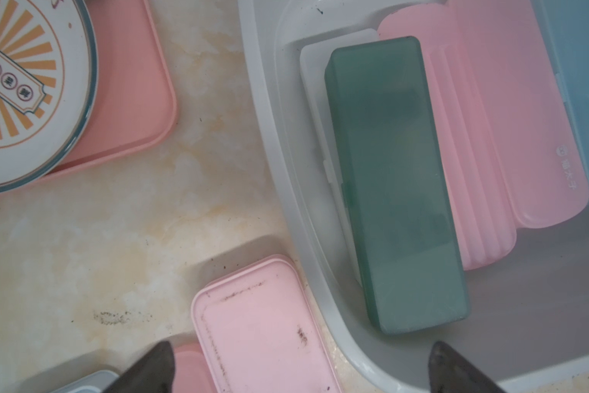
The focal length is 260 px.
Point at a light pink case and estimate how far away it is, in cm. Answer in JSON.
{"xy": [505, 138], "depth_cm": 21.8}
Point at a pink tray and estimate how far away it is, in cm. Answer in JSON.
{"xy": [258, 332], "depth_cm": 20.0}
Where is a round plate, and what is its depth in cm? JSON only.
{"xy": [7, 57], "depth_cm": 21.1}
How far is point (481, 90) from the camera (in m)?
0.218
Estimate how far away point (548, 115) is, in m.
0.221
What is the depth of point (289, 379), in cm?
20.0
